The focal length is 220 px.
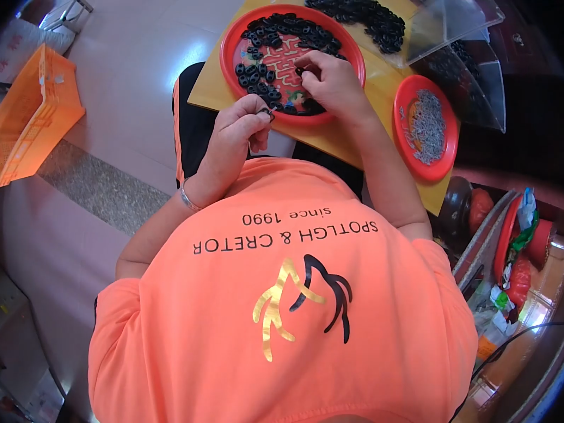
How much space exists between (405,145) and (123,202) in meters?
1.029

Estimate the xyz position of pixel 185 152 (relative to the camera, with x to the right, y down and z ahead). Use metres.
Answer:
(-0.188, -0.117, 0.383)

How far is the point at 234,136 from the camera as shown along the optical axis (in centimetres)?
20.3

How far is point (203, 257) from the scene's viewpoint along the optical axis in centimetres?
16.4

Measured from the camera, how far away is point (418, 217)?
288mm

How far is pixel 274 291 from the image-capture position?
15.6 centimetres

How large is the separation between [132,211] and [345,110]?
3.022 feet

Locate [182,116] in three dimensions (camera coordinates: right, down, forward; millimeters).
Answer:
(-193, -192, 367)

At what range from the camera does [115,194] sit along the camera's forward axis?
0.757m

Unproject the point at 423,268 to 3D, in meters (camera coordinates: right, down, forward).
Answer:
(0.139, 0.053, 0.173)

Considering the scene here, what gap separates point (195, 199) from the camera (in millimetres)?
243

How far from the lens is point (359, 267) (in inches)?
6.56

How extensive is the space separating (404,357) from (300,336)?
87 mm

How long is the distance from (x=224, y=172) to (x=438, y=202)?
19.64 inches

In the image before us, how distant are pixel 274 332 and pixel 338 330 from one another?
48 mm

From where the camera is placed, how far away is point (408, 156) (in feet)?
1.249

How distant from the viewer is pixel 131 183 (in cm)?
75.7
